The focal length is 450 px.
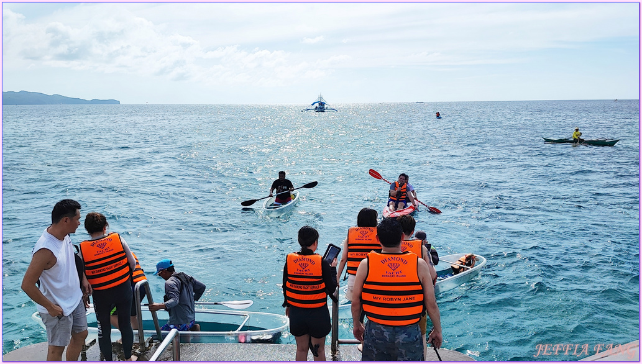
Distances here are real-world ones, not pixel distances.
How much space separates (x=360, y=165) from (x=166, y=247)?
68.3ft

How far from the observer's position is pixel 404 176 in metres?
14.7

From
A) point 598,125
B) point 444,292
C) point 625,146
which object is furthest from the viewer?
point 598,125

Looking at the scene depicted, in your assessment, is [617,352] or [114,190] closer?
[617,352]

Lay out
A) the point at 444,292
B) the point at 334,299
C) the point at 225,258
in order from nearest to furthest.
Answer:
the point at 334,299 < the point at 444,292 < the point at 225,258

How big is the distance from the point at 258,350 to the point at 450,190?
63.0 ft

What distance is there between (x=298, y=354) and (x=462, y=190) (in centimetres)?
1975

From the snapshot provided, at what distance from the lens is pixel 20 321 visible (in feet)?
32.6

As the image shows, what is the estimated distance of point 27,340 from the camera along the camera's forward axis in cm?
916

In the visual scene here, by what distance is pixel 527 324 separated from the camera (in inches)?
371

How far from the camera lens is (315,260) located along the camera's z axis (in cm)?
461

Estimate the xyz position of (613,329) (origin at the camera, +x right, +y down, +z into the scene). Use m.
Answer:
(6.13, 3.09, 9.34)

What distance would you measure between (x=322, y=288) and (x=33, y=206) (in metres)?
21.8

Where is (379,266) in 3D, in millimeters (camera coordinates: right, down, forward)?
(512, 744, 3910)

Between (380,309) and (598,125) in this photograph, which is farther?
(598,125)

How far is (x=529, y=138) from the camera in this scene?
5094cm

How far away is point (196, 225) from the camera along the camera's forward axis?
57.1ft

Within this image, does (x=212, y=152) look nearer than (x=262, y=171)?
No

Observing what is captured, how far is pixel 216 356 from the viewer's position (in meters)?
5.42

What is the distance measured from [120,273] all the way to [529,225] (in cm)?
1501

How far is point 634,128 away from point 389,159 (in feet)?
150

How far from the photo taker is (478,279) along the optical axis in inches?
449

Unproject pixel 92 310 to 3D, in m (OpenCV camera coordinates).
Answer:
(-3.74, 2.11, 7.29)
